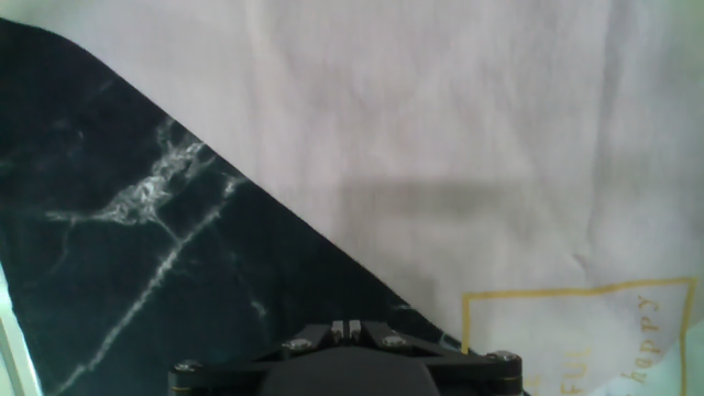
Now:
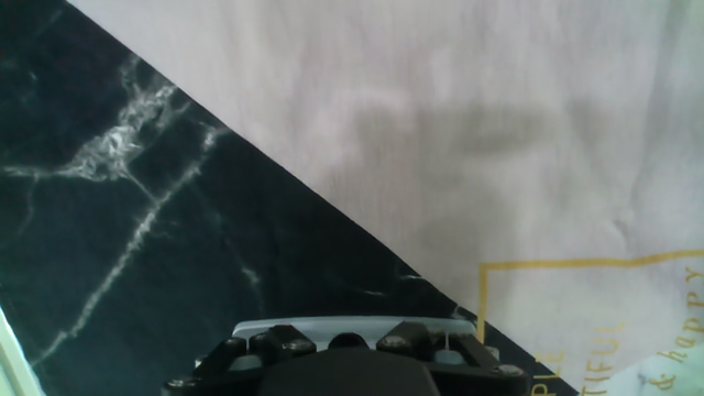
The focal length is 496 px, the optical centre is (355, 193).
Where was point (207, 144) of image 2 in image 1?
[227, 192]
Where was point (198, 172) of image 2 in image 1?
[218, 215]
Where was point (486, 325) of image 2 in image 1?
[469, 351]
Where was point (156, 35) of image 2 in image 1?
[190, 102]
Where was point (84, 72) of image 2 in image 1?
[125, 131]
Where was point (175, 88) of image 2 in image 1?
[203, 145]
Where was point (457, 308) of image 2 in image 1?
[443, 336]
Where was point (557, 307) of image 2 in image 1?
[530, 333]
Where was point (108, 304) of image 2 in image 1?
[127, 337]
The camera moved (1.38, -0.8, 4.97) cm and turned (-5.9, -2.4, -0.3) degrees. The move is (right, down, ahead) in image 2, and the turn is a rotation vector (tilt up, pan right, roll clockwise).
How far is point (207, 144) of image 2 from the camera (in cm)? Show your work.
Same point in image 1: (227, 192)
Lens distortion: small
Corrected for the turn = (227, 192) rotated by (5.9, 2.4, 0.3) degrees = (248, 140)
Disparity in x = 248 − 207 = 41 px
Pixels from centre = 248 − 355 = -107 px
Depth = (focal length × move right − pixels from centre × move ahead) / disparity = (496 × 1.38 − (-107) × 4.97) / 41 = (684.48 − (-531.79)) / 41 = 1216.27 / 41 = 29.7 cm
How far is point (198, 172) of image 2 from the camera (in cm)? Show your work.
Same point in image 1: (218, 215)
Lens distortion: small
Corrected for the turn = (218, 215) rotated by (5.9, 2.4, 0.3) degrees = (240, 163)
Disparity in x = 240 − 198 = 42 px
Pixels from centre = 240 − 355 = -115 px
Depth = (focal length × move right − pixels from centre × move ahead) / disparity = (496 × 1.38 − (-115) × 4.97) / 42 = (684.48 − (-571.55)) / 42 = 1256.03 / 42 = 29.9 cm
